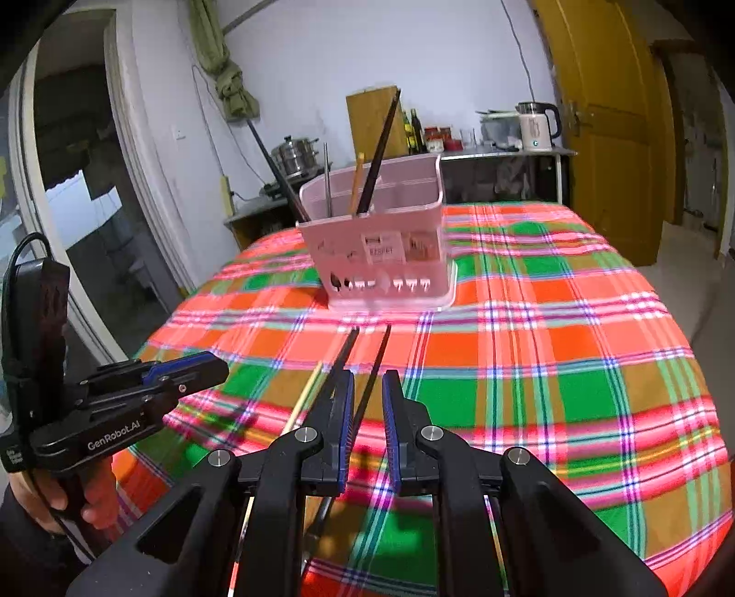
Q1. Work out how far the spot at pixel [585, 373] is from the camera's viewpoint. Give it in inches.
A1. Maybe 6.4 in.

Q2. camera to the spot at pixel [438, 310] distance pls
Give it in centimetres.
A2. Roughly 27.8 cm.

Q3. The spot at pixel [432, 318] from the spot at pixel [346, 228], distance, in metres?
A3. I get 0.120 m.

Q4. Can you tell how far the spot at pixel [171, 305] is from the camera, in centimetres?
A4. Roughly 188.8 cm.

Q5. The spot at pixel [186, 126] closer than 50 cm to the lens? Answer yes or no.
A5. No

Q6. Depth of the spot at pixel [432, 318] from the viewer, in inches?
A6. Roughly 10.6 in.

